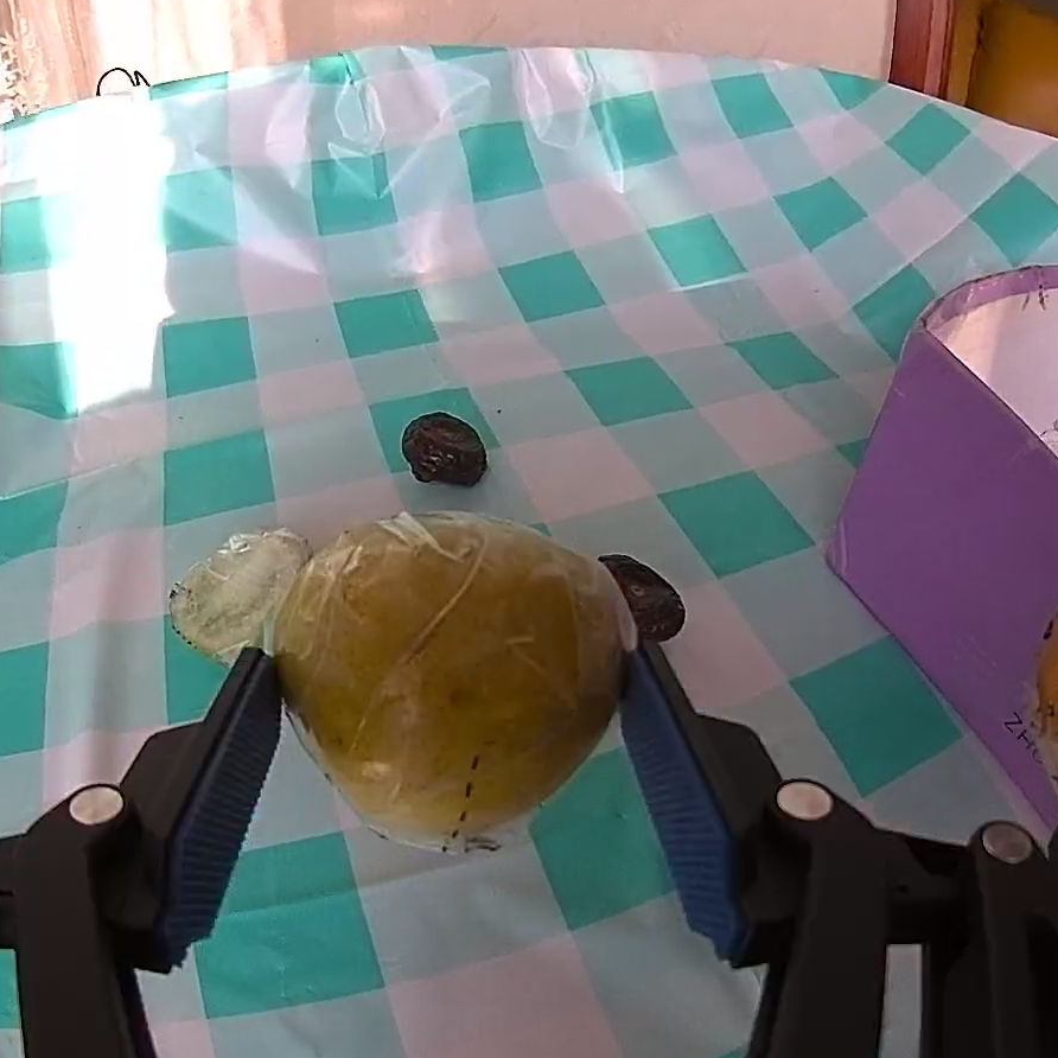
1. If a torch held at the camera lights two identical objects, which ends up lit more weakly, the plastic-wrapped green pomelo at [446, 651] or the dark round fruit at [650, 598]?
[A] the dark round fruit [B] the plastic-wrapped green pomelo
[A] the dark round fruit
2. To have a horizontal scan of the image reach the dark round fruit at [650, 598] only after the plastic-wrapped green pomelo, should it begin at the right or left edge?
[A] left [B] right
[A] left
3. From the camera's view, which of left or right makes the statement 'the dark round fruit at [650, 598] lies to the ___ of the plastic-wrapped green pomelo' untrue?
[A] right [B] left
[B] left
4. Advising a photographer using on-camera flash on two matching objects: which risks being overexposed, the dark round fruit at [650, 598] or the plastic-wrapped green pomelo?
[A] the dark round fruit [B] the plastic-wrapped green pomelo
[B] the plastic-wrapped green pomelo
